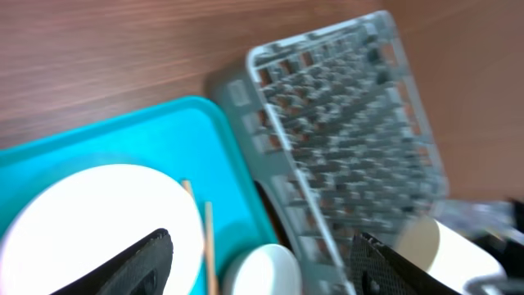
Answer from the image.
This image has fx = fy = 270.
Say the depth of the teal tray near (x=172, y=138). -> Around 35 cm
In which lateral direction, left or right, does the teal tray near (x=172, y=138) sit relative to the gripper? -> Left
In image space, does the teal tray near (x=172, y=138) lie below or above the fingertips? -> Above
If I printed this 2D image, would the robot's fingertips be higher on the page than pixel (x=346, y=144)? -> No
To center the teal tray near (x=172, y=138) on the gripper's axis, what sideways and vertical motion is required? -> Left by 12 cm, down by 7 cm
